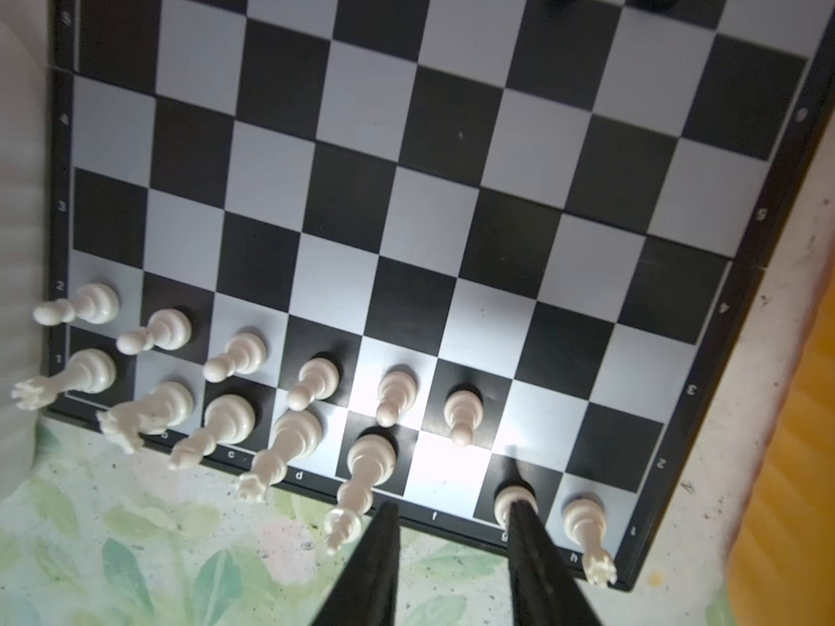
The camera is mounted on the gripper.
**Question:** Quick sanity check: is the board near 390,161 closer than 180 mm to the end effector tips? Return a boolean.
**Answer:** True

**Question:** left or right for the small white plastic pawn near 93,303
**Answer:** Left

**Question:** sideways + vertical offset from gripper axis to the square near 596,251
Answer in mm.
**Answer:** Right by 55 mm / up by 39 mm

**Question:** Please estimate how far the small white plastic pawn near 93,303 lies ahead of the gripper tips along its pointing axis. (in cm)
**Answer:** Approx. 7.9 cm

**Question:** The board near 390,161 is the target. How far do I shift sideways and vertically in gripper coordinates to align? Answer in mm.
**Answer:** Left by 22 mm / up by 67 mm

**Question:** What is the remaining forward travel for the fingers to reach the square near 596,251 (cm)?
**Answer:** Approx. 7.4 cm

